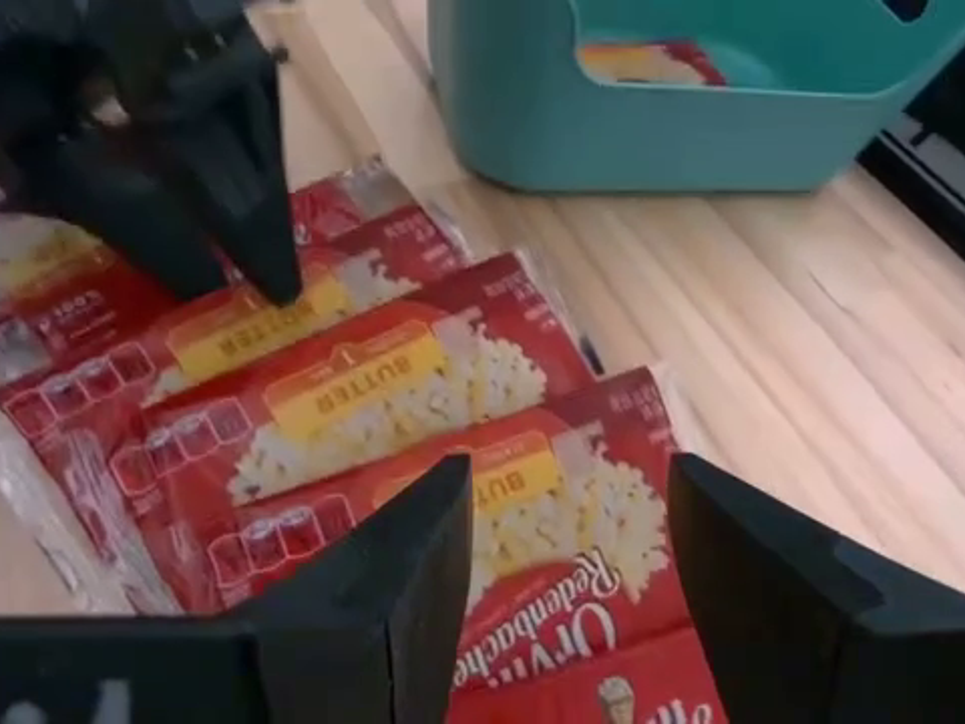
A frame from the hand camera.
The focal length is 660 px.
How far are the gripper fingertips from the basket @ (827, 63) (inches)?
The gap is 16 inches.
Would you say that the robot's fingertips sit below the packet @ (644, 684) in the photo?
No.
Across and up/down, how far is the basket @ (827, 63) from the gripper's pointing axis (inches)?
Go 7 inches to the right and 4 inches up.
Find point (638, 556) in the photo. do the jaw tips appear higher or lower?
The jaw tips are higher in the photo.
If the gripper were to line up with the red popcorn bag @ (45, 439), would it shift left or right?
Left.
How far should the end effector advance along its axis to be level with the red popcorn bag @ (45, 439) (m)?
Roughly 0.08 meters ahead of the tips.
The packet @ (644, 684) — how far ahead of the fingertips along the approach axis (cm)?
5 centimeters in the pointing direction.
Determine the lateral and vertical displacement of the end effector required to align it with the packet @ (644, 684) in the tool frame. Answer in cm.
Aligning the claw with the packet @ (644, 684) in the tool frame takes 3 centimeters to the right and 10 centimeters down.
